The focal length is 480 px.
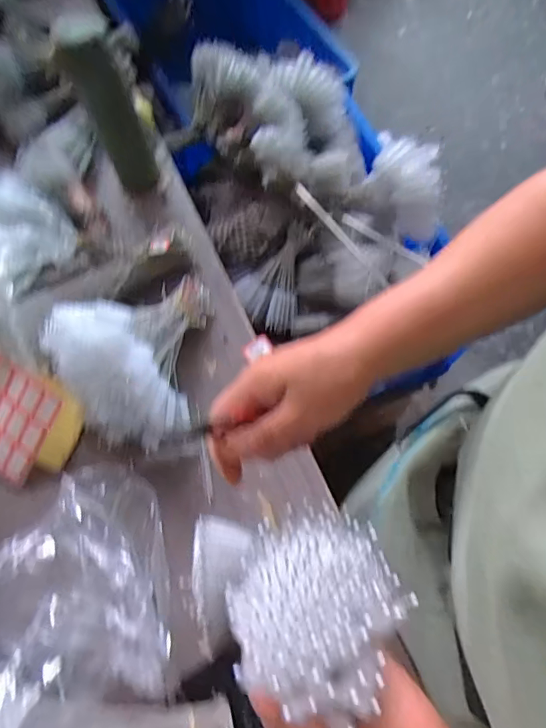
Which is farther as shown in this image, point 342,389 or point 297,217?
point 297,217

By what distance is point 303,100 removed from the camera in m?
0.849

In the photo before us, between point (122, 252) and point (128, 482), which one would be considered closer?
point (128, 482)

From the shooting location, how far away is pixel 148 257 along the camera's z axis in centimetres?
62.0

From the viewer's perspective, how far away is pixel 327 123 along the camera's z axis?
0.891 meters

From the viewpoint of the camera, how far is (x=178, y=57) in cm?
106.4

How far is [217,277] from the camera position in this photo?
2.135ft

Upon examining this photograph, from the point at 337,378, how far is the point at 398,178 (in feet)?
1.895

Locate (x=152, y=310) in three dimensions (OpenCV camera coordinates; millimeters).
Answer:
(-137, -61, 544)

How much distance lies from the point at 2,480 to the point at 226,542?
298 millimetres

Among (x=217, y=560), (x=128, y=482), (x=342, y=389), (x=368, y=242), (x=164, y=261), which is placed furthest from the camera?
(x=368, y=242)

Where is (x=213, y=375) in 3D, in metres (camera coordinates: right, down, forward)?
(-0.076, 0.014, 0.610)

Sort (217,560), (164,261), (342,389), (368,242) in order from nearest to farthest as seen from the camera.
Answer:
1. (342,389)
2. (217,560)
3. (164,261)
4. (368,242)

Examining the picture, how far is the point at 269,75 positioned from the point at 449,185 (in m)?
0.965

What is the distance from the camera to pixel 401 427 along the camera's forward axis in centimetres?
79.4

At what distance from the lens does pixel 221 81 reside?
827mm

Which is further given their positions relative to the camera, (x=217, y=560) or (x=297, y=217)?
(x=297, y=217)

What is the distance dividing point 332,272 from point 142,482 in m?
0.415

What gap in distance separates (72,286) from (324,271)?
0.371m

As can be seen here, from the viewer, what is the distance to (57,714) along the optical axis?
15.94 inches

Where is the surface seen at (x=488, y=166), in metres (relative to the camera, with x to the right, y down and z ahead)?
(0.716, -0.658, 1.592)

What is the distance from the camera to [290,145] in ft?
2.504

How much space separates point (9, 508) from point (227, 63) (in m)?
0.751
